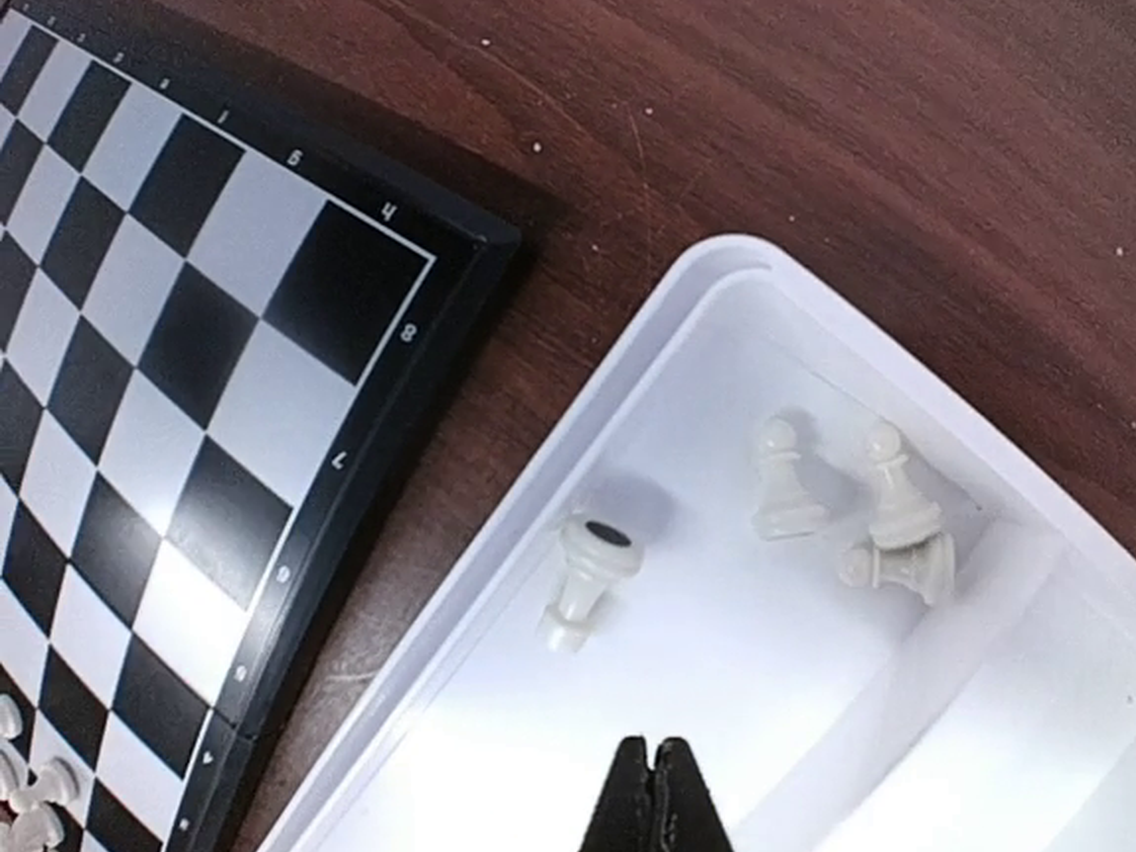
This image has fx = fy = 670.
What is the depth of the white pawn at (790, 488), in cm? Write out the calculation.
Physical size: about 2.4 cm
Edge pixels: (790, 426), (790, 536)
Size in the image = 536 - 426 = 110 px
Distance from the camera = focal length * physical size / size in the image = 670 * 2.4 / 110 = 14.6 cm
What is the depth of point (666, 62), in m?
0.15
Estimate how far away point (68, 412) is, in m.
0.14
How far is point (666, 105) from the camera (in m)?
0.15
